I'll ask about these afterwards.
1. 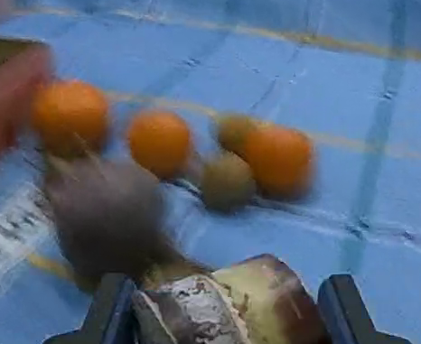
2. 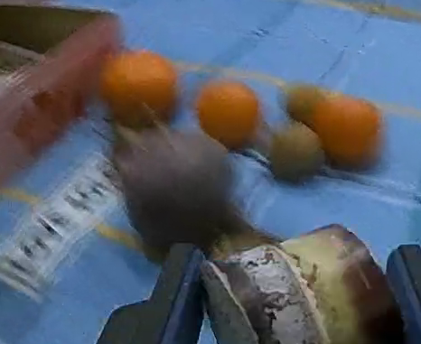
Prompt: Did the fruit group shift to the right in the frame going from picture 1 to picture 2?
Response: yes

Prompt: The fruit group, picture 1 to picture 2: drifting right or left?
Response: right

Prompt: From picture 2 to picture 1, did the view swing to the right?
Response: yes

